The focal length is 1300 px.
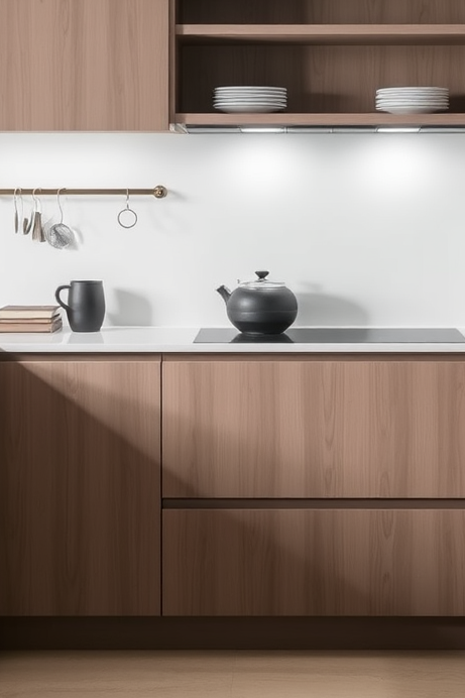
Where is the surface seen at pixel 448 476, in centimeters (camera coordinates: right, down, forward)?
(59, 35, 360)

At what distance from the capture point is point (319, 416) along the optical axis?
3.59 metres

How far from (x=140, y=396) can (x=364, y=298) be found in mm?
887

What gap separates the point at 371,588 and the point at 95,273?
4.23ft

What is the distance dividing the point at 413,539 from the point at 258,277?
86 centimetres

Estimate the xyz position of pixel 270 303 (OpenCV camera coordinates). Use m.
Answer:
(0.11, -0.13, 3.75)

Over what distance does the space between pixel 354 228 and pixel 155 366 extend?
88 centimetres

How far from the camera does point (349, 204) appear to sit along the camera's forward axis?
13.3 ft

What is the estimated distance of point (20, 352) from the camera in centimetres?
356

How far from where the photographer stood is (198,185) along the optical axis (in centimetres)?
406

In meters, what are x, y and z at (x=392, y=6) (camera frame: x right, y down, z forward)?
(0.50, -1.06, 3.96)

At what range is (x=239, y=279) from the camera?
13.4ft

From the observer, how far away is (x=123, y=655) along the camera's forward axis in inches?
146

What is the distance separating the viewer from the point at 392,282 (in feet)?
13.4

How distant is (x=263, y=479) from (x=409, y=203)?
1.04m

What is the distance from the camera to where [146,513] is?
3.61m

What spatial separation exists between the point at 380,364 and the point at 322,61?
1.03 m

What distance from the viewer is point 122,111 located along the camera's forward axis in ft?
12.1
